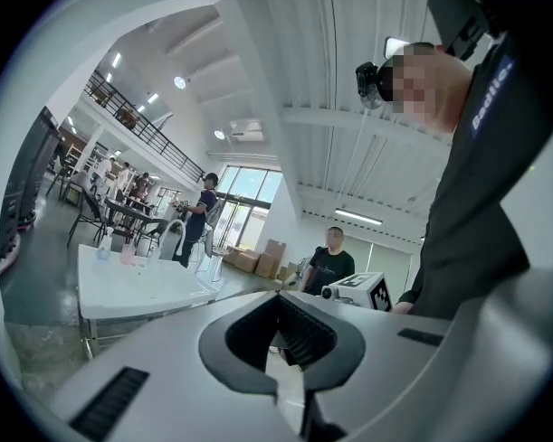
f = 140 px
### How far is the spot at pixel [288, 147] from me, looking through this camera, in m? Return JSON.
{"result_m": 2.004}

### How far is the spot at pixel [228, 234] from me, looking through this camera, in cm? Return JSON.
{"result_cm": 585.4}

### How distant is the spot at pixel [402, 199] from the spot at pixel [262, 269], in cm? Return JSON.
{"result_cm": 410.3}

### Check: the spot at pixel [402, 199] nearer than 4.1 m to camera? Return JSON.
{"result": true}

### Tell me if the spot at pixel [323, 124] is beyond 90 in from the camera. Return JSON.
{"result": false}

